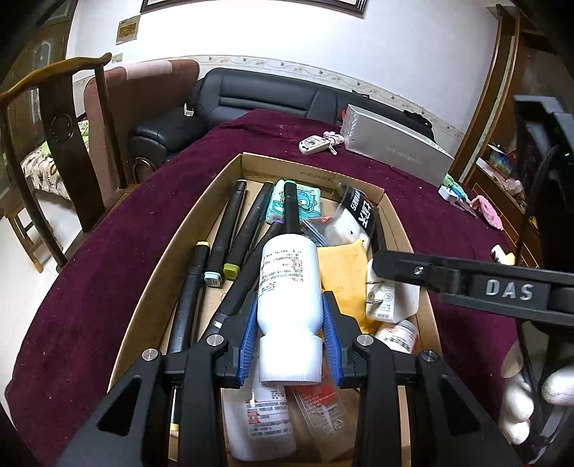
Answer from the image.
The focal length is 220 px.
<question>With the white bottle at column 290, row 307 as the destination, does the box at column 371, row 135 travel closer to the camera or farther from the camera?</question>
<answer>closer</answer>
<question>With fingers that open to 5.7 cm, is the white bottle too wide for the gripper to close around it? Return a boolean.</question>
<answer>false</answer>
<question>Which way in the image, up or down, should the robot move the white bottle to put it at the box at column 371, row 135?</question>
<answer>up</answer>
